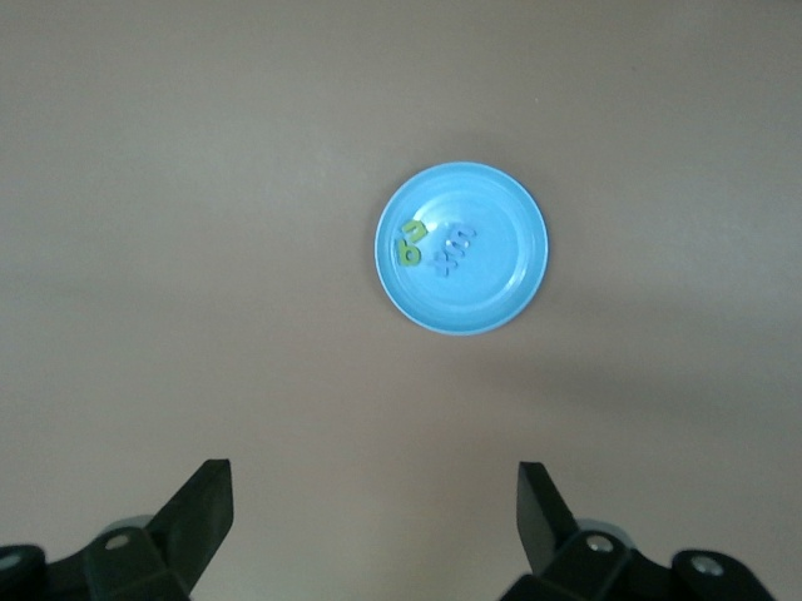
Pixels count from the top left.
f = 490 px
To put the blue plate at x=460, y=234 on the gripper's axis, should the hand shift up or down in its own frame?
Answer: up
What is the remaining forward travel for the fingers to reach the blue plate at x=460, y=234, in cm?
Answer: 42.9
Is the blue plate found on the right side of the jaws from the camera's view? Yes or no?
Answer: yes
